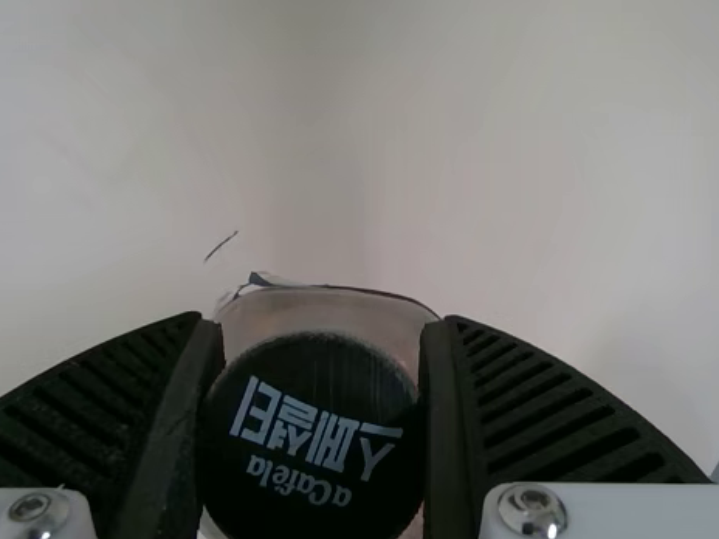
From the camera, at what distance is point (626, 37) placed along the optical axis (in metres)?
0.349

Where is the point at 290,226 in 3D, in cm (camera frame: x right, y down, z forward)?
(-3.6, -2.3, 32.2)

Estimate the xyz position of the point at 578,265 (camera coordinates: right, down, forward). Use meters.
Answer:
(0.119, -0.002, 0.327)

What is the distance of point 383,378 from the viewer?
105mm

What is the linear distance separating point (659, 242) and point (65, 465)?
1.069 ft

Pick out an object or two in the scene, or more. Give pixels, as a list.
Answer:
- clear plastic-looking coffee bottle (313,443)

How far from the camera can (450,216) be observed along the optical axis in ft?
1.074

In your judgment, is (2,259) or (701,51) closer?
(2,259)

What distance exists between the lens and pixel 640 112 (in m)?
0.342

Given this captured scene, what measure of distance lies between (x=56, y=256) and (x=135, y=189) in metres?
0.053

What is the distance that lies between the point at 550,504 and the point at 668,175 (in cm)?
31.9

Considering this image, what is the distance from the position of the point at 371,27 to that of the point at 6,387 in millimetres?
272

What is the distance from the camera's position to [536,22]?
34.8 centimetres

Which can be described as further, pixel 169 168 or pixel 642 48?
pixel 642 48

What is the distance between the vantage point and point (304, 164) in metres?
0.328

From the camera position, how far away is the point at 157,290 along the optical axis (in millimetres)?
313

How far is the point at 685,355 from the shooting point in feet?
1.057
